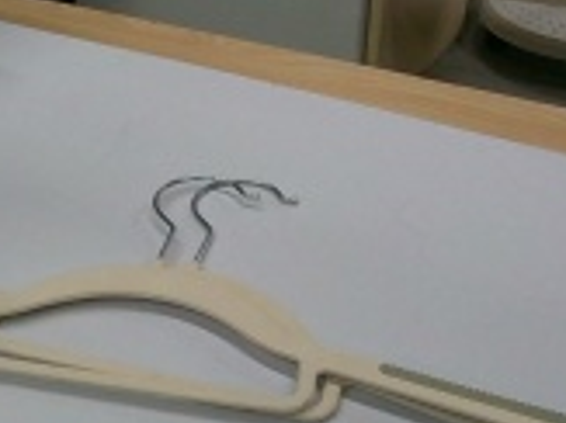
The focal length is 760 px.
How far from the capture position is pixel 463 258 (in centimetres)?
35.7

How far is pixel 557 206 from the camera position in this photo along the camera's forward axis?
39.2 centimetres

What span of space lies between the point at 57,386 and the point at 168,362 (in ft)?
0.148

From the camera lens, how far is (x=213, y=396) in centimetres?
27.9

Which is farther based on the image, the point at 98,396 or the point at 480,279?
the point at 480,279

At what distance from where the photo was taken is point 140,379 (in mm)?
286

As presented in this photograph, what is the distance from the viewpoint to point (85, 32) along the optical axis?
63.0 centimetres

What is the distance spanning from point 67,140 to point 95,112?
38mm

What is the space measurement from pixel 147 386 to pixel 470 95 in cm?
34.2

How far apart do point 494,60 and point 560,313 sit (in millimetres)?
1789

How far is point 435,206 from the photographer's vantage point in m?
0.391

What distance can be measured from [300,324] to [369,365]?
0.037 m

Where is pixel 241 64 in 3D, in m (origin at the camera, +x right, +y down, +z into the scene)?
(-0.033, -0.109, 0.579)

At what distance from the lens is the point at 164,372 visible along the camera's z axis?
0.952ft

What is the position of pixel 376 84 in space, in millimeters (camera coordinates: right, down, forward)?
(62, -86, 549)

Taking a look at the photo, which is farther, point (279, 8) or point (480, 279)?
point (279, 8)

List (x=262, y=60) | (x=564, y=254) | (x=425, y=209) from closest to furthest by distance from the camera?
(x=564, y=254)
(x=425, y=209)
(x=262, y=60)

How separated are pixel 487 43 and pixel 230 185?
6.034 ft

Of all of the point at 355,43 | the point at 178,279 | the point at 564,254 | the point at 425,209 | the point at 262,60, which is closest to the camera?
the point at 178,279

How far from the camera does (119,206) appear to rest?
38.7 centimetres

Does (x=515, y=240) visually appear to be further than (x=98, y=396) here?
Yes

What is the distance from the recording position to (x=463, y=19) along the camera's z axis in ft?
6.937

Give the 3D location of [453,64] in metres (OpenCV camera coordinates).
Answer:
(0.412, -0.361, 2.011)
